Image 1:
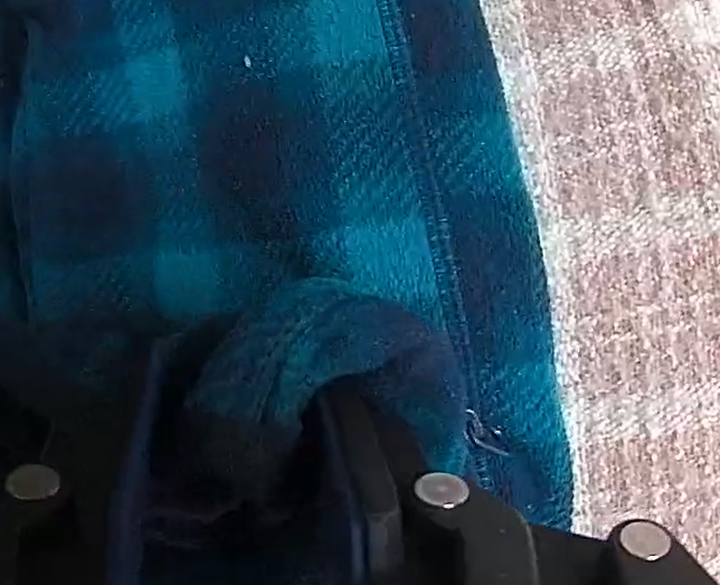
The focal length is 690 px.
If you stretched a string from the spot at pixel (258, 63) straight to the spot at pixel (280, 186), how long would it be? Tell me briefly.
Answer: They're about 29mm apart.
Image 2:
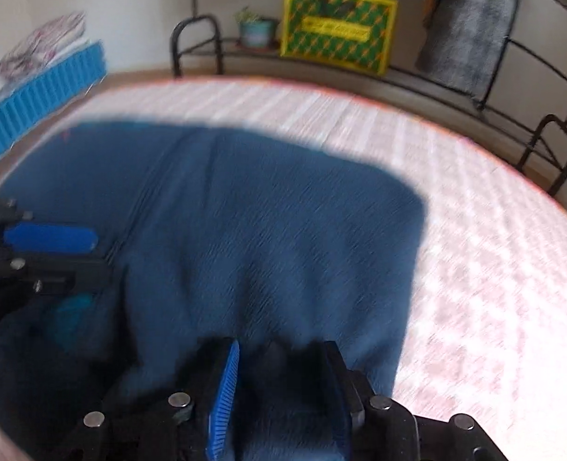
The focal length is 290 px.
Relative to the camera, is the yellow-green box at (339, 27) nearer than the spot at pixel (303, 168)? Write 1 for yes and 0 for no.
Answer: 0
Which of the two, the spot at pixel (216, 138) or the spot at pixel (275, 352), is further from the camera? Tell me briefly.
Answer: It would be the spot at pixel (216, 138).
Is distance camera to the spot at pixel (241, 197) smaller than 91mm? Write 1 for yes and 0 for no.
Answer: 0
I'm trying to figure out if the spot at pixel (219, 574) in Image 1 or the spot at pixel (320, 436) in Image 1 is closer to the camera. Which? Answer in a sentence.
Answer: The spot at pixel (320, 436) in Image 1 is closer to the camera.
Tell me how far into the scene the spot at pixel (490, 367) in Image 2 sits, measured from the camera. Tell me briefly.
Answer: Somewhere near 166mm.
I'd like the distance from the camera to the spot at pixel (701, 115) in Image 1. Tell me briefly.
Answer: It's roughly 128mm from the lens.
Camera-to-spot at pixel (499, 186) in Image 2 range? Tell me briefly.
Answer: I'd say 328mm.
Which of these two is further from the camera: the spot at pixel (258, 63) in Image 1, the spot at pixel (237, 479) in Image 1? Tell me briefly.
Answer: I'd go with the spot at pixel (258, 63) in Image 1.
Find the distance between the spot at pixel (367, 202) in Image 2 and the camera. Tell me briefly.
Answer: Estimated at 155mm.
